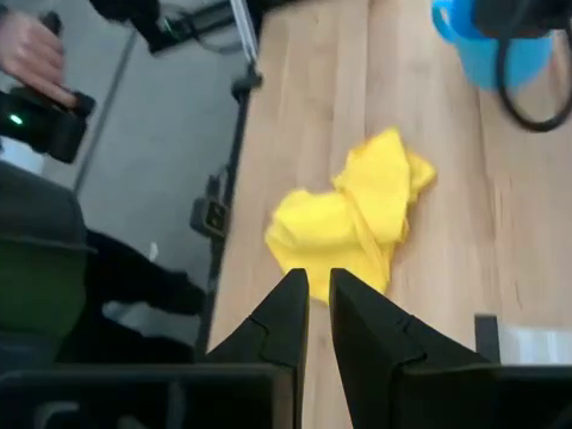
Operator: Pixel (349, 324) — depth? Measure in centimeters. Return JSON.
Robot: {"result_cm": 8.5}
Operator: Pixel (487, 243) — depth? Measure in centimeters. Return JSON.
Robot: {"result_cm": 38.8}
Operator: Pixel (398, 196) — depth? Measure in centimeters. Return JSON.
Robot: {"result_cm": 41.0}
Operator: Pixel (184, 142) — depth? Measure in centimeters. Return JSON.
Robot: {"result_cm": 195.1}
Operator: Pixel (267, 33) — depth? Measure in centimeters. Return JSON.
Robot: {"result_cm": 68.6}
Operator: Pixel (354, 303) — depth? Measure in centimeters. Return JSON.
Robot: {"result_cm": 8.3}
